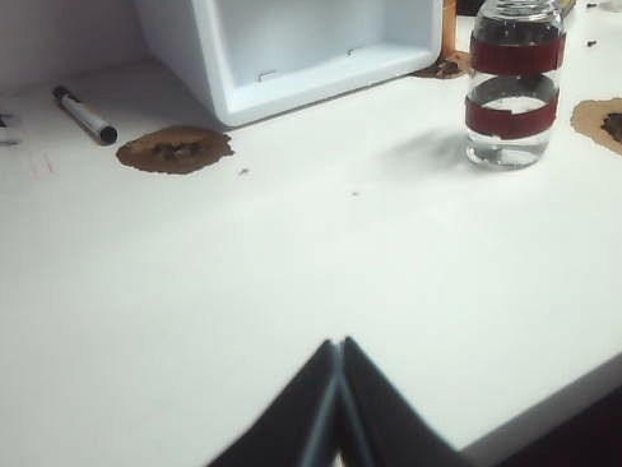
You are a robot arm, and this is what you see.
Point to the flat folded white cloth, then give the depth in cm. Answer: I can't answer that: there isn't a flat folded white cloth in the photo.
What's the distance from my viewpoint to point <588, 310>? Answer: 31.8 centimetres
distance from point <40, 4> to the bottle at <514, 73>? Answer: 53.0 centimetres
